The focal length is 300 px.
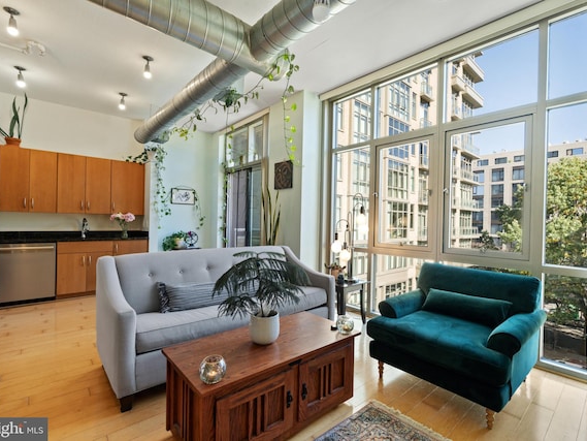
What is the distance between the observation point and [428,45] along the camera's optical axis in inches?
123

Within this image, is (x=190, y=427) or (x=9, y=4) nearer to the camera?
(x=190, y=427)

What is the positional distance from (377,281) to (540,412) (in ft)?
7.00

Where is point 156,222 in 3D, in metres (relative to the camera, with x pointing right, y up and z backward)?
(-2.56, -0.04, -5.66)

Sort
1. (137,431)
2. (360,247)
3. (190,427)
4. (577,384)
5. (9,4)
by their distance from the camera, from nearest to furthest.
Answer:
(190,427) < (137,431) < (577,384) < (9,4) < (360,247)

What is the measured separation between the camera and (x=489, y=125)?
2817mm

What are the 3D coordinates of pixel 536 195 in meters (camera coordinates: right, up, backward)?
(2.15, 0.22, -2.51)

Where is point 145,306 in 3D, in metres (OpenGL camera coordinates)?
(-1.25, -0.73, -2.58)

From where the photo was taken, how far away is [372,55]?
330 centimetres

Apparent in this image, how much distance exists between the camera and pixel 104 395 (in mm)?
2211

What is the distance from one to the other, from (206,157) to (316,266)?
12.0 feet

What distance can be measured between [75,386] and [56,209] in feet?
11.7

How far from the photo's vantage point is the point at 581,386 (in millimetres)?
2226

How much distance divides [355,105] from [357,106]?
42 millimetres

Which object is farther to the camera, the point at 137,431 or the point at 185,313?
the point at 185,313

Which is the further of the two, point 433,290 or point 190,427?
point 433,290

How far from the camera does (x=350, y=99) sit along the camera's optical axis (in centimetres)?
426

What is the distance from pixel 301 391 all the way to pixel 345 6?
2489 mm

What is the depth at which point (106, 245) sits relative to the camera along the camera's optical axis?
16.4 ft

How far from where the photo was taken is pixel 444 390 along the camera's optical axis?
2.23 m

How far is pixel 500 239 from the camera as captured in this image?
9.00 feet

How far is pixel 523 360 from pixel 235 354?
1.89 metres

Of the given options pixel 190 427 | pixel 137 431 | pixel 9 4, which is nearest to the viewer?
pixel 190 427
